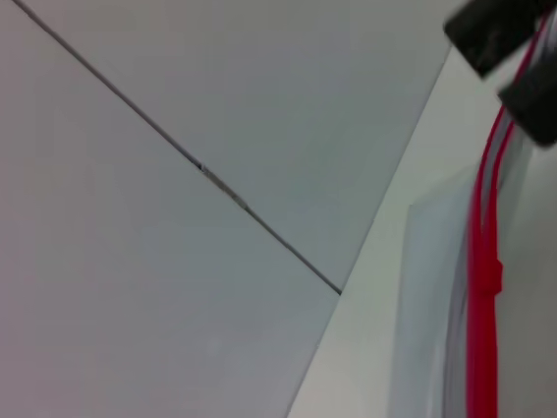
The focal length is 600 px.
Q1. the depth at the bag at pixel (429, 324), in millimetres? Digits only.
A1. 419

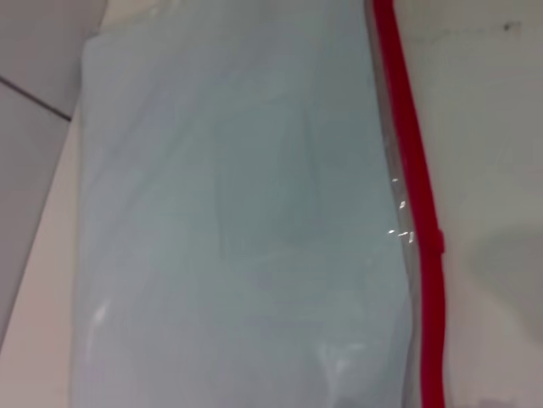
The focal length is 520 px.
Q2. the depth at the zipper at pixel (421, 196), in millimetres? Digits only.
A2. 265

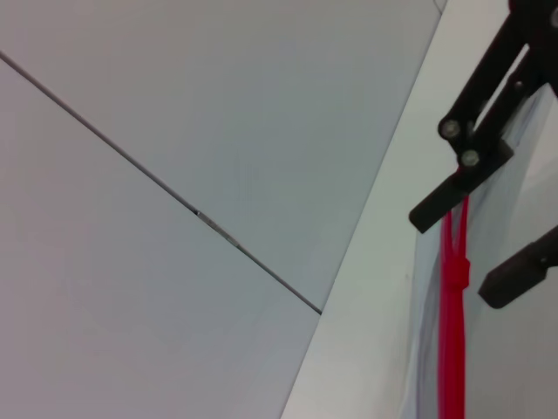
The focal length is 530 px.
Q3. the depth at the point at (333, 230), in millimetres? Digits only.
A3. 517

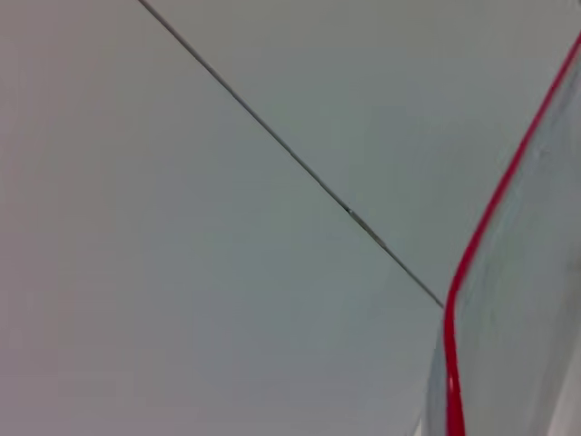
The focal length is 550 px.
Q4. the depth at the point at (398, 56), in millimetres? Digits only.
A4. 454

